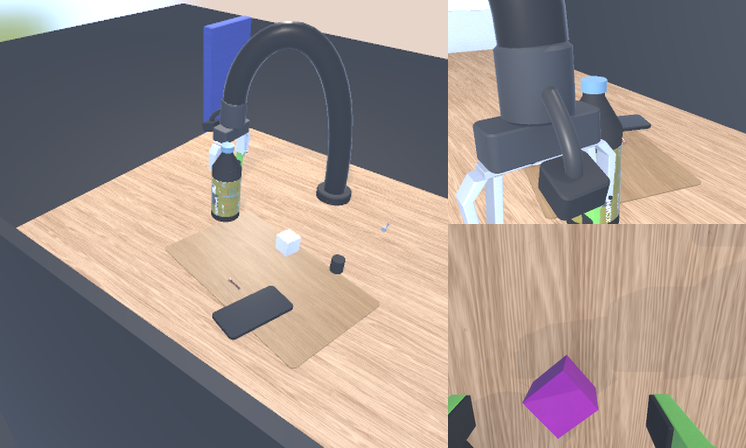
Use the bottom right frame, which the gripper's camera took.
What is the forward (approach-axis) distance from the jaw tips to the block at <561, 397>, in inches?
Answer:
Measured along the approach axis, the fingertips are short of the block at <561, 397> by 0.5 in.
